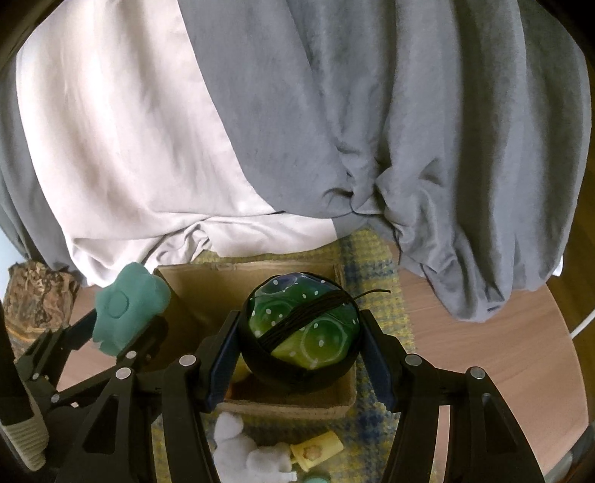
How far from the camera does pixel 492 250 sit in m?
0.26

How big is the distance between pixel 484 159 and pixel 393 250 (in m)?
0.26

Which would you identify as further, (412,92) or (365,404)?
(365,404)

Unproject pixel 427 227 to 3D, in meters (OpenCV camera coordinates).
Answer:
(0.232, -0.027, 0.371)

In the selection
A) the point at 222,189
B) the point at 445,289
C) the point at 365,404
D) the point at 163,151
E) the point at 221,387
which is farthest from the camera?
the point at 222,189

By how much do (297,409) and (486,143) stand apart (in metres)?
0.37

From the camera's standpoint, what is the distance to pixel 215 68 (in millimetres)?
257

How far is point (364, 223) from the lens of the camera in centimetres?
50.2

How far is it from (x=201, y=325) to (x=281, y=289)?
0.31 m

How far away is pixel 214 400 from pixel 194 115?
0.41 meters

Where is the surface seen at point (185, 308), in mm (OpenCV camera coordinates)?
(-169, 99, 311)

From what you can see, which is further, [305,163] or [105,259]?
[105,259]

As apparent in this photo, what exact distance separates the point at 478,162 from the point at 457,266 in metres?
0.19

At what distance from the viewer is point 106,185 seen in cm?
30.3

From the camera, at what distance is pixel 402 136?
243mm

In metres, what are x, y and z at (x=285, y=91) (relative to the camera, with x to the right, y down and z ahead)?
(-0.016, -0.188, 0.248)

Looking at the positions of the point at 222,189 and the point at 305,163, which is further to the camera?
the point at 222,189

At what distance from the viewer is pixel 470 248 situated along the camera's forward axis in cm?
33.6

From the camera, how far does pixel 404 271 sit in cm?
41.2

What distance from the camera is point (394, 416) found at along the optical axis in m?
0.22

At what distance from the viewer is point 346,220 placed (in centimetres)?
47.7

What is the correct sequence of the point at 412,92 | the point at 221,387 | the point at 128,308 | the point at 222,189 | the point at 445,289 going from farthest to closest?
the point at 222,189 → the point at 445,289 → the point at 412,92 → the point at 128,308 → the point at 221,387

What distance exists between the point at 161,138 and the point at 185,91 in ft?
0.31
